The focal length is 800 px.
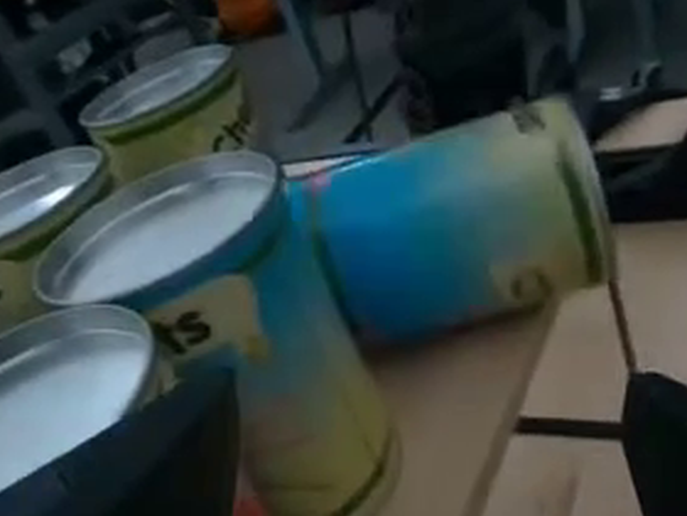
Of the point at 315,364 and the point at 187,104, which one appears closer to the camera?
the point at 315,364

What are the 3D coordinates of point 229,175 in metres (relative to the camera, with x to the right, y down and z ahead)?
(-0.031, -0.022, 0.219)

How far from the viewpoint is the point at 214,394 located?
0.310ft

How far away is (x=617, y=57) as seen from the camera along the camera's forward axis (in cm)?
268.4

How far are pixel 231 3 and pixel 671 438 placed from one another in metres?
4.69

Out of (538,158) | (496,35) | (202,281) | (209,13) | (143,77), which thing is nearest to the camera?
(202,281)

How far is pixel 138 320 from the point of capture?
0.17 metres

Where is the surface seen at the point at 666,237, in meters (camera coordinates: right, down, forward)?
(0.218, -0.014, 0.529)

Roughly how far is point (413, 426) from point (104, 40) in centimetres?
413.7

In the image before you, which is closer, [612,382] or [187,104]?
[187,104]

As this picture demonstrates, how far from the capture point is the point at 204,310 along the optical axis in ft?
0.64

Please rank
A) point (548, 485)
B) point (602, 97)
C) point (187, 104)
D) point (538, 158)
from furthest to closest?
1. point (602, 97)
2. point (548, 485)
3. point (187, 104)
4. point (538, 158)

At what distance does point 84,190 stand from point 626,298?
1.157ft

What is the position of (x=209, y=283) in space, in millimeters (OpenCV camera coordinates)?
(-32, 6, 192)

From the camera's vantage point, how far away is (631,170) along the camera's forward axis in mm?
580

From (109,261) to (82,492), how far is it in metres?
0.14

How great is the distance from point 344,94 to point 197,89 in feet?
11.44

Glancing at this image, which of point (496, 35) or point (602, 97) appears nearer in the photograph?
point (496, 35)

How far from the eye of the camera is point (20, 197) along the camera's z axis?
0.875ft

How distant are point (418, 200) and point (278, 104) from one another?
12.156ft

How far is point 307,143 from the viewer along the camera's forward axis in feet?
11.14

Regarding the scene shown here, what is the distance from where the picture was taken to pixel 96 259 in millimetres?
210

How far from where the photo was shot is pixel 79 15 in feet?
12.29
